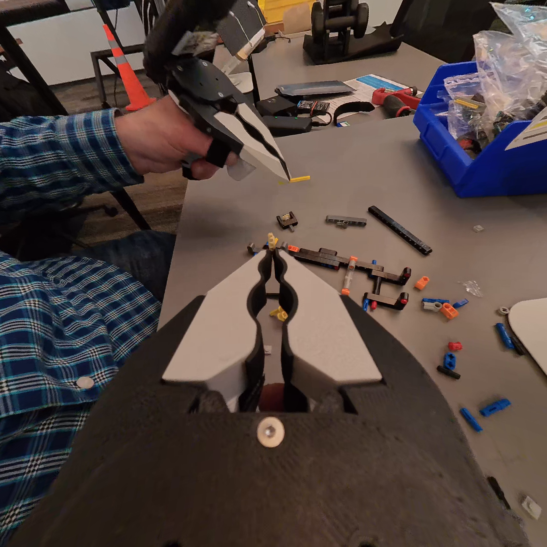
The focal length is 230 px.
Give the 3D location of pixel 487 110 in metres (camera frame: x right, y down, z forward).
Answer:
(0.290, -0.222, 0.311)

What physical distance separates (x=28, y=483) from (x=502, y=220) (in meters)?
0.52

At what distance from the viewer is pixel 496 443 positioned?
172 millimetres

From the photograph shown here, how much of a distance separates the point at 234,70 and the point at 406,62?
632 millimetres

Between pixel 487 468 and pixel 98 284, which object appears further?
pixel 98 284

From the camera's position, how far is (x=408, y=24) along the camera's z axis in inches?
36.00

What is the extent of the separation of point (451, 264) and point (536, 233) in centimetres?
11.8

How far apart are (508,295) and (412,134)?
1.172ft

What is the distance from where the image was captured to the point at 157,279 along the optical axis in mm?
348

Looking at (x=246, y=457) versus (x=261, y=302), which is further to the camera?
(x=261, y=302)

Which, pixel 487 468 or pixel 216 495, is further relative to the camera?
pixel 487 468

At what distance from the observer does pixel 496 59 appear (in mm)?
298

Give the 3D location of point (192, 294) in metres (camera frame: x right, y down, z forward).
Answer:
(-0.100, 0.025, 0.282)

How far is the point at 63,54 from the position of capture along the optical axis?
3522mm

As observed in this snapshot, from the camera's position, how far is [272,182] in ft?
1.33

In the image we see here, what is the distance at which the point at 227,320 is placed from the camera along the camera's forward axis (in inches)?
3.26

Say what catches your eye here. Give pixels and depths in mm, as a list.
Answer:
- blue bin [479,159]: 274 mm

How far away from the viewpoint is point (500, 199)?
12.54 inches
